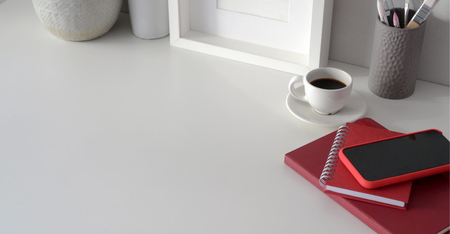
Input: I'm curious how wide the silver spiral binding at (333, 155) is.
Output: 0.014 metres
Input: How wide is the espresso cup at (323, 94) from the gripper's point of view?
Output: 0.071 metres
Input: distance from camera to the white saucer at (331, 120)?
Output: 0.914 metres
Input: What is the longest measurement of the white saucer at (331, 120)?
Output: 0.121 metres
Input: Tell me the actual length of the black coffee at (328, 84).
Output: 0.058 metres
